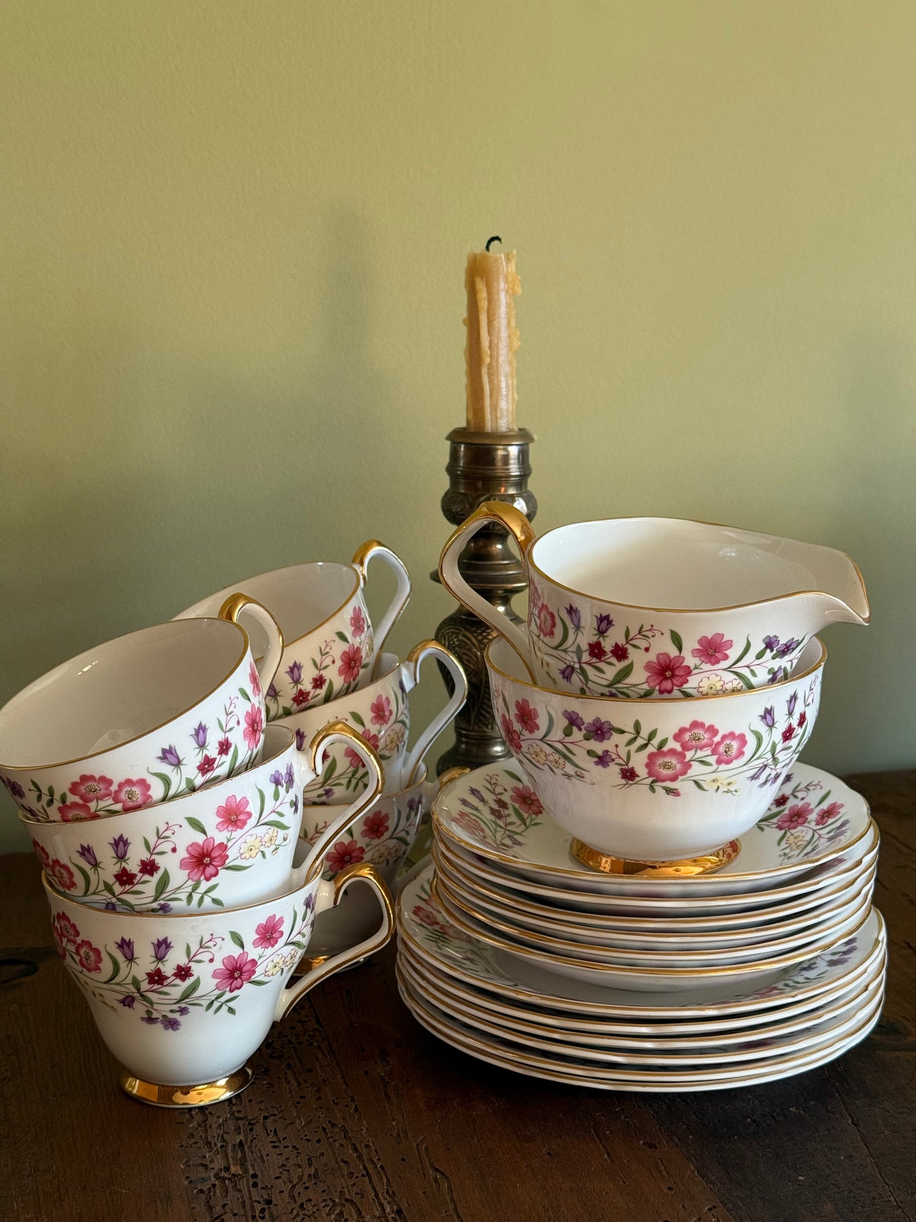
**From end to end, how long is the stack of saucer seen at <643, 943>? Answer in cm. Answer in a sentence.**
My estimate is 14.7 centimetres.

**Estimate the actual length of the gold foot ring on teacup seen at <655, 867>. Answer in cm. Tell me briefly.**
5.0 centimetres.

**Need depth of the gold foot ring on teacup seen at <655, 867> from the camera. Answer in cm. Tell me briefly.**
Looks like 52.0 centimetres.

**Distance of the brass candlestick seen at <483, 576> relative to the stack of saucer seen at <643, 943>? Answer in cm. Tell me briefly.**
Approximately 19.0 centimetres.

